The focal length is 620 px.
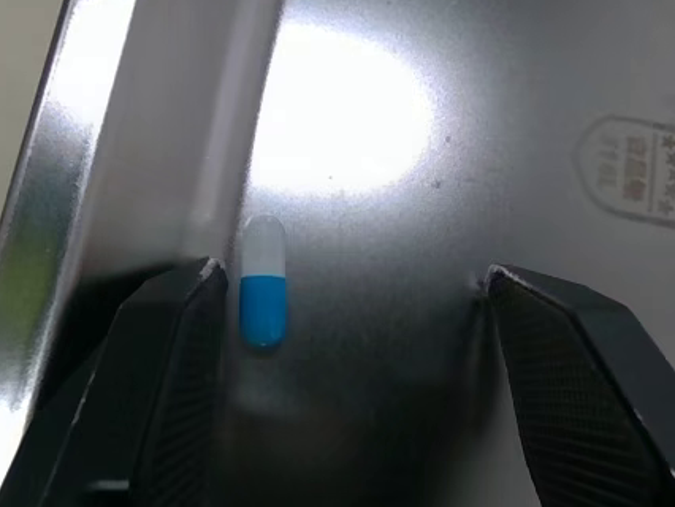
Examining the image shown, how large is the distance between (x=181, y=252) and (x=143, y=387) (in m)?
0.036

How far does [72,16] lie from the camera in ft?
0.277

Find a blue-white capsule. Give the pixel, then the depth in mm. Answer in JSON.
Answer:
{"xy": [263, 301], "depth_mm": 101}

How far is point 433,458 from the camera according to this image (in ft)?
0.348

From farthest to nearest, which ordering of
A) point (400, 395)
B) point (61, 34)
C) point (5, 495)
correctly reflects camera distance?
point (400, 395), point (61, 34), point (5, 495)

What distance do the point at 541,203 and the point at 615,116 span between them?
0.079ft

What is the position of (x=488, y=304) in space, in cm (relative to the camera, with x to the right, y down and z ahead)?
(2.7, 0.9, 11.2)

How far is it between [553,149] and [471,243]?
25 mm

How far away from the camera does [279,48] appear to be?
11.5 centimetres

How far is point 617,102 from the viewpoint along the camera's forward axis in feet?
0.398

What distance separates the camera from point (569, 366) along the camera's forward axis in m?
0.076

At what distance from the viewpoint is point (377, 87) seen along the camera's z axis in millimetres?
115

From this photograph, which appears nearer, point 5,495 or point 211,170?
point 5,495

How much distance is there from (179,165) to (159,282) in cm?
2.0

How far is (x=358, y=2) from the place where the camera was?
118 millimetres

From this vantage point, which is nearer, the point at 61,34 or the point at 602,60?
the point at 61,34

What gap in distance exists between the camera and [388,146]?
114 mm

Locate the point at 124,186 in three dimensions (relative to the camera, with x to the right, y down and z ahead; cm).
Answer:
(-3.0, -1.0, 8.7)
